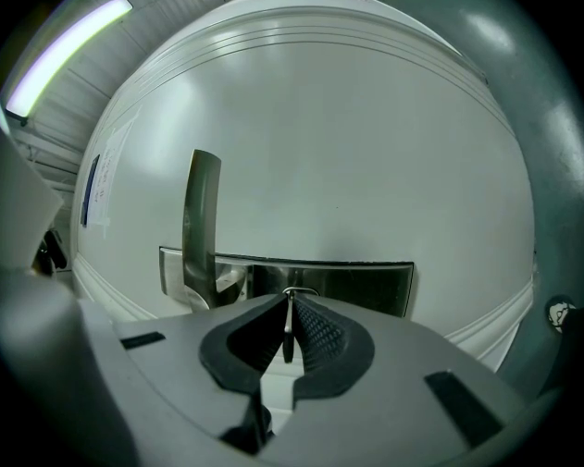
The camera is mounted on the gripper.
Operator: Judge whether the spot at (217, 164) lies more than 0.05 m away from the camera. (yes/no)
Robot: yes
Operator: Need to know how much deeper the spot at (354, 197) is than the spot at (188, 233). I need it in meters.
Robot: 0.056
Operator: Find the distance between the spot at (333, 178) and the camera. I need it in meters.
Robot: 0.142
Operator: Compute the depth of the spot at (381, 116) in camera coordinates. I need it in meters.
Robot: 0.136
